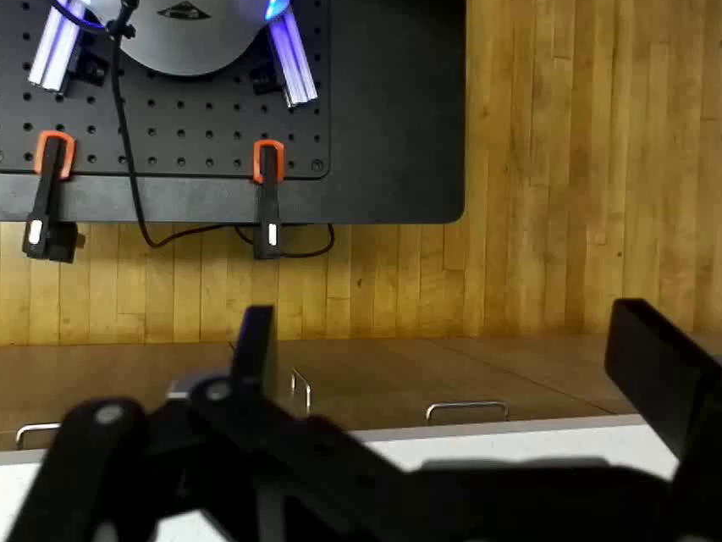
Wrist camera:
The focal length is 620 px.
point (546, 101) z-depth: 162 centimetres
point (530, 247) to point (182, 86) depth separation: 107 centimetres
farthest of point (337, 50) and point (395, 253): point (395, 253)
